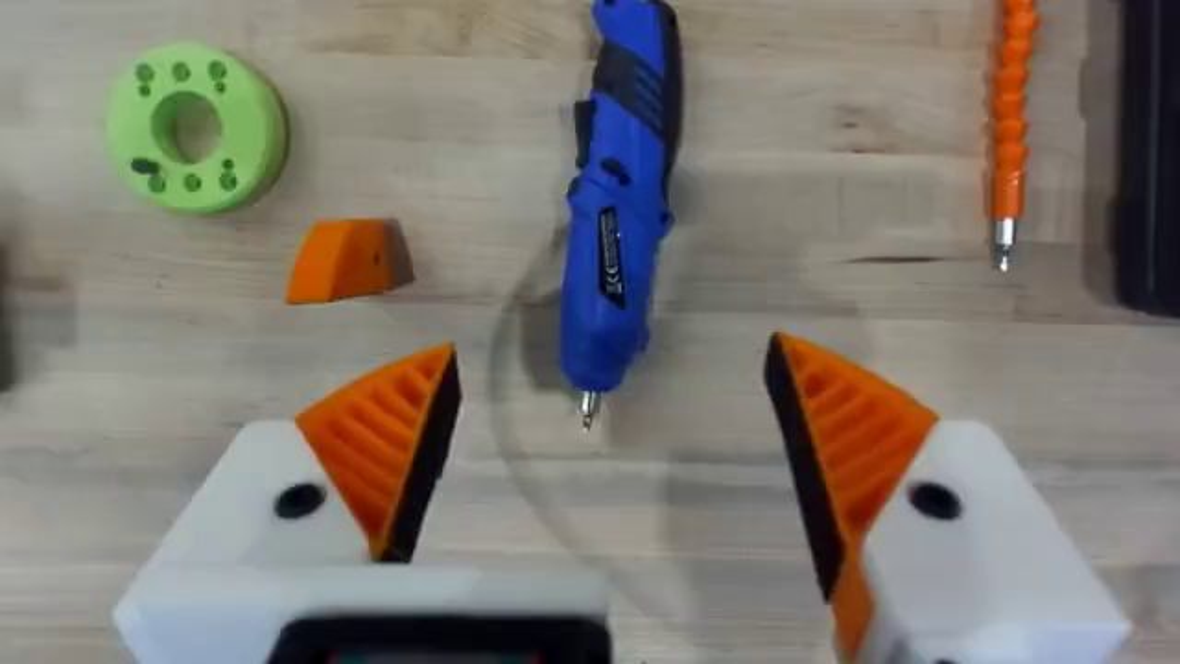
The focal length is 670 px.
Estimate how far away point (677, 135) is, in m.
0.351
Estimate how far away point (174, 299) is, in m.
0.385
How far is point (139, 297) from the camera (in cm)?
38.5
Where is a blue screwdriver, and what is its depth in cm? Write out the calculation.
Pixel: (629, 113)
Opposite edges: (572, 211), (672, 219)
Size in pixels = sqrt((672 - 572)^2 + (219 - 211)^2) = 100 px
Actual size ≈ 5.2 cm
Distance = focal length * actual size / size in pixels = 670 * 5.2 / 100 = 34.8 cm
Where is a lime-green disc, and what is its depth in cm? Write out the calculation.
Pixel: (181, 74)
Opposite edges: (107, 129), (286, 129)
Size in pixels = 286 - 107 = 179 px
Actual size ≈ 9.1 cm
Distance = focal length * actual size / size in pixels = 670 * 9.1 / 179 = 34.1 cm
